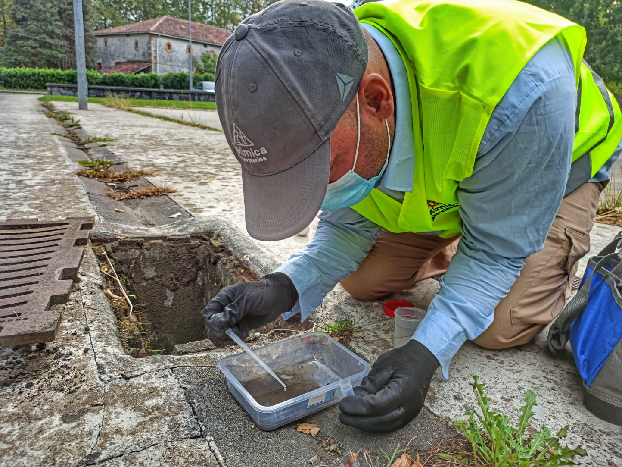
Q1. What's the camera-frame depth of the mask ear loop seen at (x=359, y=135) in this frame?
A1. 0.779 m

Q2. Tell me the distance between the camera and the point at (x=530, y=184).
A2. 0.806 m

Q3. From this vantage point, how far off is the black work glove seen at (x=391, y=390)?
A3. 0.757 m

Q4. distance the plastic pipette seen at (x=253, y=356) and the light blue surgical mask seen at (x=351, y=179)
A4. 0.273 m

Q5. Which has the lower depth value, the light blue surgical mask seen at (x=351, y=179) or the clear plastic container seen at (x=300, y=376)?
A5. The light blue surgical mask

